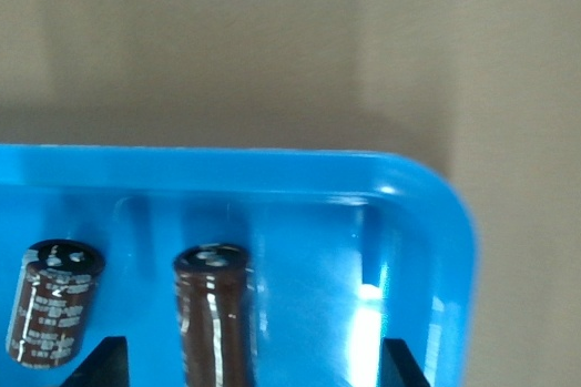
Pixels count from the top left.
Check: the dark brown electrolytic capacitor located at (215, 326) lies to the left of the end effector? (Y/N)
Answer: Y
